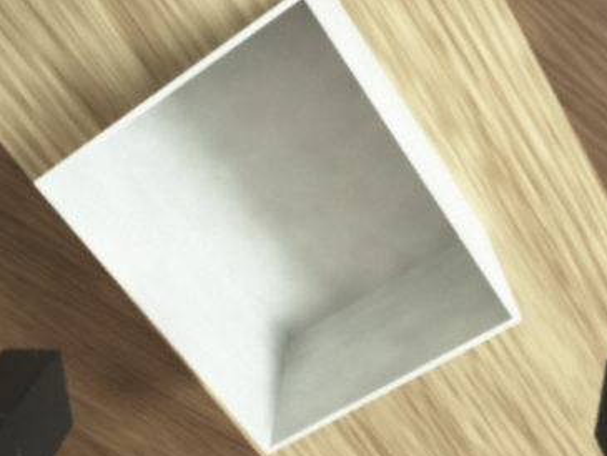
[request] Of the two, the bin at (288,223) and the surface at (316,455), which one is farther back? Reply in plain English.
[reply] Probably the surface at (316,455).
[request] Q: distance between the bin at (288,223) and the surface at (370,436)? Reply in plain English.
[reply] Somewhere around 13.0 centimeters.
[request] What's the distance from my viewpoint to the surface at (210,303)? Reply in plain English.
[reply] Depth: 30.0 centimeters.
[request] Is the surface at (370,436) nearer the camera than the surface at (158,137), or is it the reverse? Reply in plain English.
[reply] the surface at (158,137)
[request] What distance separates the surface at (308,200) from the camera? Reply in plain English.
[reply] Somewhere near 32.4 centimeters.
[request] In this picture, how far from the camera is the surface at (441,35)? Reply in plain English.
[reply] 29.5 centimeters.
[request] Along the viewing direction, how far away is the surface at (453,177)? Reply in plain English.
[reply] Depth: 31.7 centimeters.
